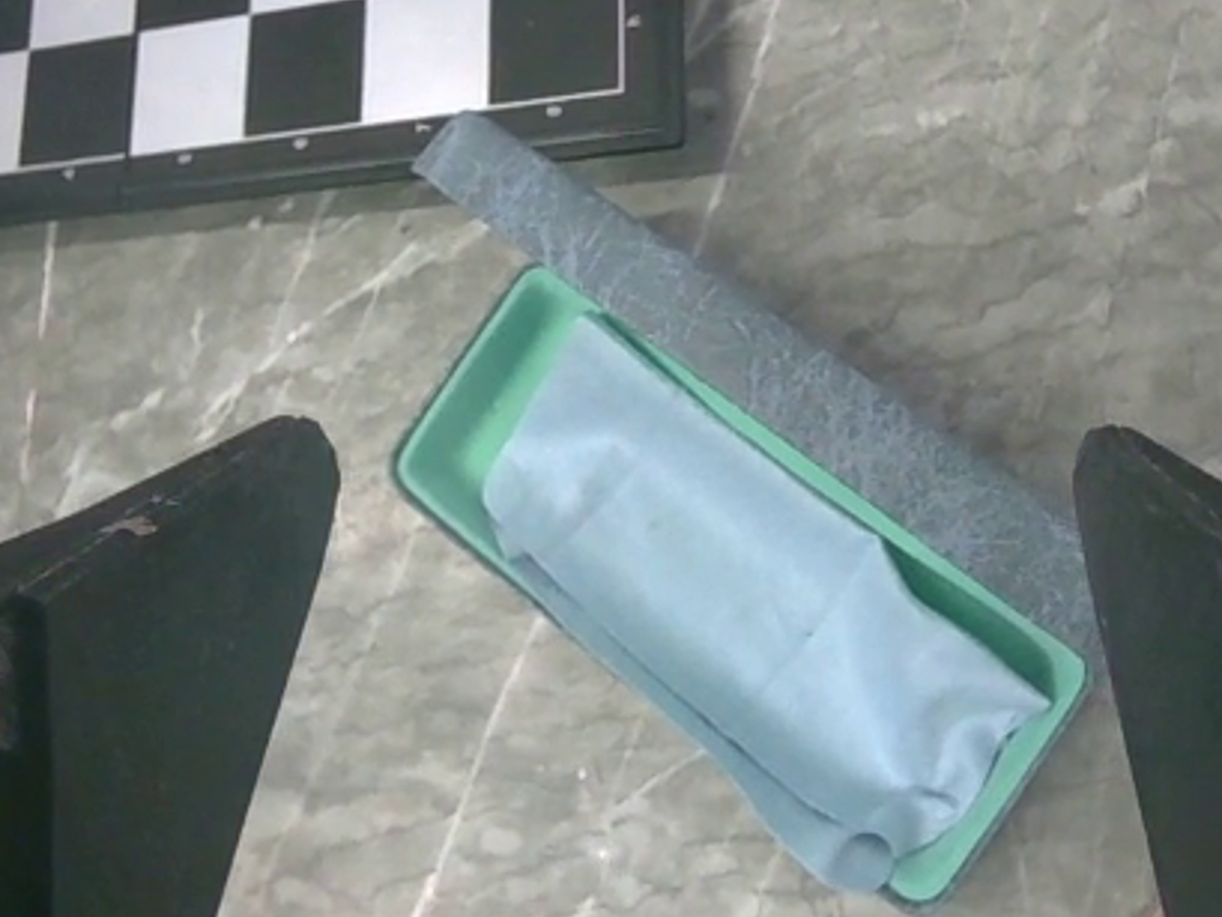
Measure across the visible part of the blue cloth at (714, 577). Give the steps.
Physical size ≈ 13.3 cm
Edge pixels: (535, 401), (957, 816)
Size in the image = sqrt((957 - 535)^2 + (816 - 401)^2) = 592 px
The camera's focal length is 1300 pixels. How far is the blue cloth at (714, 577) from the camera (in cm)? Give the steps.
Depth = focal length * physical size / size in the image = 1300 * 13.3 / 592 = 29.2 cm
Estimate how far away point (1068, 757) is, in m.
0.277
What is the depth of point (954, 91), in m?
0.315
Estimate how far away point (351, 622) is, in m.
0.327
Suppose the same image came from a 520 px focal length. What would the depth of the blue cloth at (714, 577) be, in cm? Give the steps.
Depth = focal length * physical size / size in the image = 520 * 13.3 / 592 = 11.7 cm
